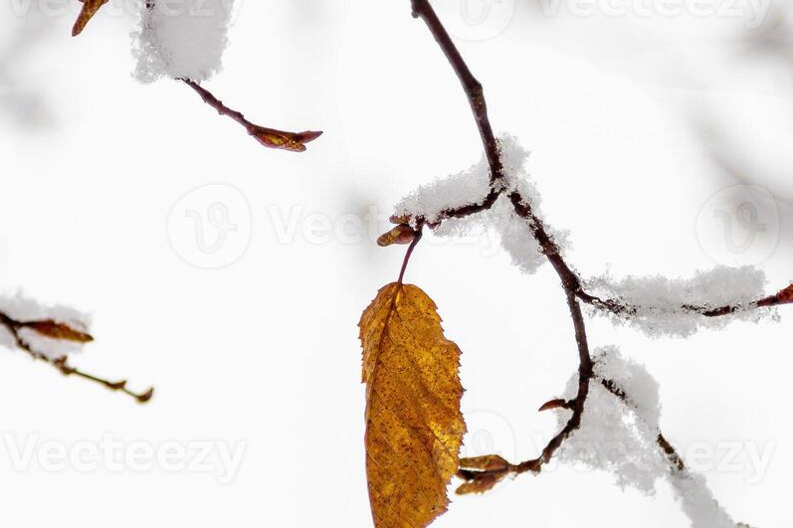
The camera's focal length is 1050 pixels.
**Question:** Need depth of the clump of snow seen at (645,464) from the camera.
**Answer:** 196mm.

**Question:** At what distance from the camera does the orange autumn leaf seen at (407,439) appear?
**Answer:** 176mm.

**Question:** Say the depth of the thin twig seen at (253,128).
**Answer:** 166mm.

